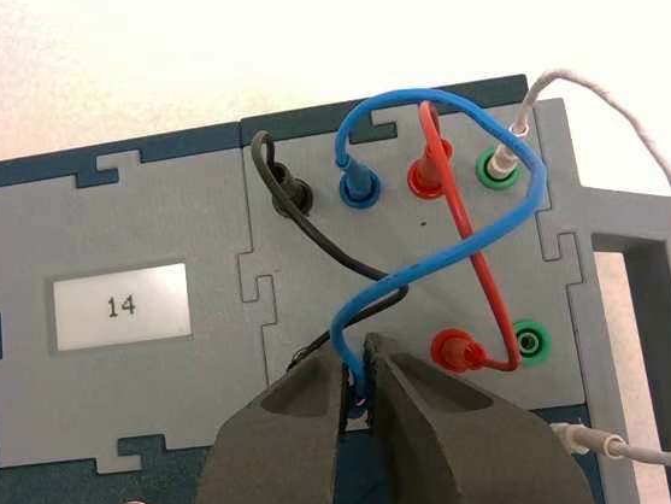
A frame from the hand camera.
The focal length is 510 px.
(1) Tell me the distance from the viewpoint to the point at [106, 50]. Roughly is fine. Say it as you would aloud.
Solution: twenty-eight centimetres
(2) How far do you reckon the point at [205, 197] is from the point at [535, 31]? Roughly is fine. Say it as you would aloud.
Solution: eighteen centimetres
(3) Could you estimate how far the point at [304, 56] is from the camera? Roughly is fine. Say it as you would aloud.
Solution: twenty-six centimetres
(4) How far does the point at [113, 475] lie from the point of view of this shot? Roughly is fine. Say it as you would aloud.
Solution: seventeen centimetres
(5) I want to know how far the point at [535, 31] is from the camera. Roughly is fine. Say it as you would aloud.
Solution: twenty-five centimetres
